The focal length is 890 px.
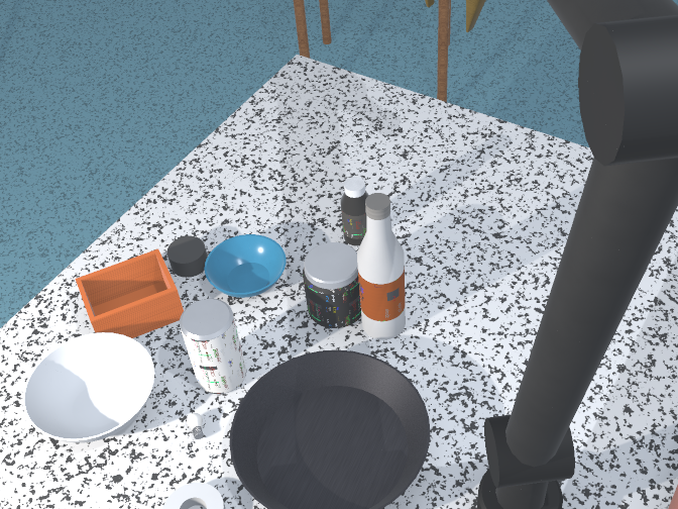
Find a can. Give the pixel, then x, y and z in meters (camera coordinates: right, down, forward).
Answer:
(213,345), at (-0.153, 0.111, 1.093)

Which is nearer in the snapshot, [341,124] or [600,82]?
[600,82]

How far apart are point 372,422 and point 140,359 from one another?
1.033 ft

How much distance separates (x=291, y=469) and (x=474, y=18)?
586 millimetres

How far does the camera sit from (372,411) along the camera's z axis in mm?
1131

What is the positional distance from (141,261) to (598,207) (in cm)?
86.0

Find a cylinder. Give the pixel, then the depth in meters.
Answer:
(187,256), 1.304 meters

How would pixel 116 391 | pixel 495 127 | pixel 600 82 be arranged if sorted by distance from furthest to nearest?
pixel 495 127, pixel 116 391, pixel 600 82

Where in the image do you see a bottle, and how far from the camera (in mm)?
[354,210], 1282 mm

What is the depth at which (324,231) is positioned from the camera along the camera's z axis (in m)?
1.36

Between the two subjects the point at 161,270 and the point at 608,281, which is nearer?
the point at 608,281

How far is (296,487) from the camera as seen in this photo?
41.97 inches

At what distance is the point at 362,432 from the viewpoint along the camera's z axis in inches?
43.72

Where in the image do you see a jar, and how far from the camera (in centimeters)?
(332, 285), 116.3 centimeters

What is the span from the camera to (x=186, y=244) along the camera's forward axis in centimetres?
131.9

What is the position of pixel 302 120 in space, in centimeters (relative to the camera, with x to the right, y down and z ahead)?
(-6.4, -23.2, 155.0)

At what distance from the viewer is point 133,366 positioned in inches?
46.67

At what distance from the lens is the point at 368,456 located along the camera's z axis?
1.09 metres

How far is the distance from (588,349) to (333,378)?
54.0 centimetres

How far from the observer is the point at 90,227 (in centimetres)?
235.8

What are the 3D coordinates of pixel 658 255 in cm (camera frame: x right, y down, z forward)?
(46.5, 0.1, 128.3)
